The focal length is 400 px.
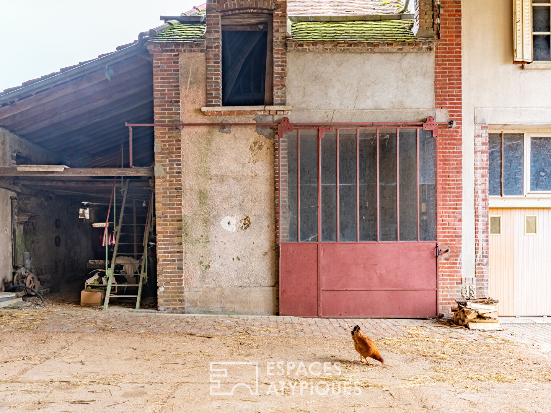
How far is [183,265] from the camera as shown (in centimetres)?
766

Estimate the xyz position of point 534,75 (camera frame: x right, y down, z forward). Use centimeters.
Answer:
(491, -248, 746)

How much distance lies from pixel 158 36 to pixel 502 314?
28.2 ft

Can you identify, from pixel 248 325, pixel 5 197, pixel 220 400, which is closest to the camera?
pixel 220 400

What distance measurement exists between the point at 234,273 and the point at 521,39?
6905 millimetres

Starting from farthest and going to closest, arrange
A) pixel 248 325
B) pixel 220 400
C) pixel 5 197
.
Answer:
pixel 5 197, pixel 248 325, pixel 220 400

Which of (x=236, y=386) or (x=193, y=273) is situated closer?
(x=236, y=386)

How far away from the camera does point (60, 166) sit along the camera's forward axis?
7.47 meters

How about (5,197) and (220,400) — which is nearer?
(220,400)

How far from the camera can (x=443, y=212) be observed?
7.47 metres

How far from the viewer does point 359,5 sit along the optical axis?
425 inches

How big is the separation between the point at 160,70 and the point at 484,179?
6492 mm

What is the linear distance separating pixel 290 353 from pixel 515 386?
2659mm

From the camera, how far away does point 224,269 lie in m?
7.63

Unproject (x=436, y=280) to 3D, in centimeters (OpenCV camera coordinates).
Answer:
(302, 140, 744)

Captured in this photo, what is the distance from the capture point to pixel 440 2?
7414 millimetres

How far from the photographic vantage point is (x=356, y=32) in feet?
25.6

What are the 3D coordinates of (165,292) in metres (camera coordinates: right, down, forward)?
(-2.08, 1.63, 7.64)

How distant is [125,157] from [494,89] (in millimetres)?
8453

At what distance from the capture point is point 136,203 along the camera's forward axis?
34.3 ft

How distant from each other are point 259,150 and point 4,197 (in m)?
5.61

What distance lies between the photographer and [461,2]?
7431 millimetres

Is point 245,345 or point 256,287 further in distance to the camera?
point 256,287
